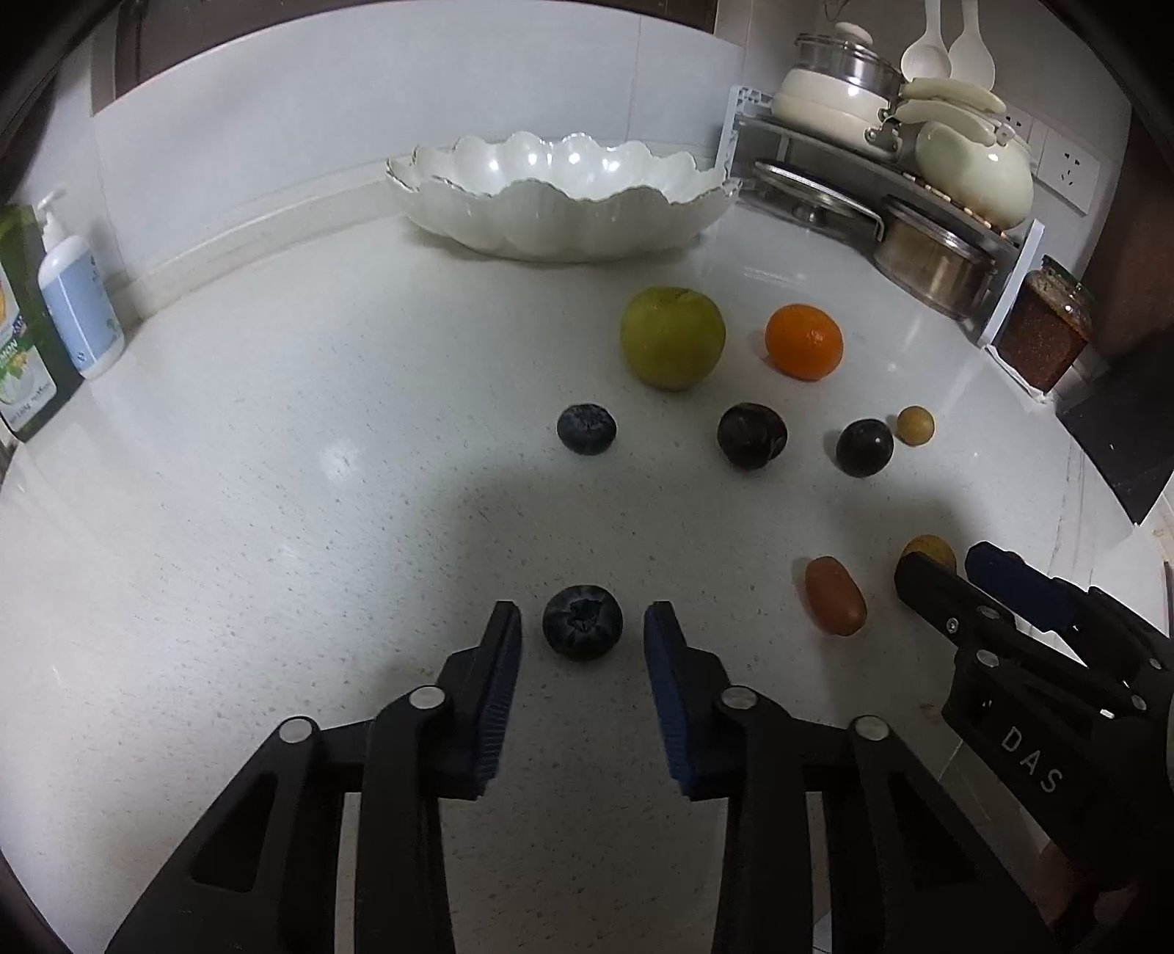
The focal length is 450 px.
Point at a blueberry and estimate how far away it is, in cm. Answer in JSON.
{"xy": [586, 429], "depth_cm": 16.8}
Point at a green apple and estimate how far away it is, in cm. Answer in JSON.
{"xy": [671, 335], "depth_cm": 17.4}
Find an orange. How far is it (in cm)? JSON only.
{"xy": [803, 341], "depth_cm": 20.4}
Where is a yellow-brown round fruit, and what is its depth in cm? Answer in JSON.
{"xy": [928, 550], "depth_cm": 13.4}
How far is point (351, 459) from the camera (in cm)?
16.6
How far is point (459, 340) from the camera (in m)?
0.220
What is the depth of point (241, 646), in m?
0.114
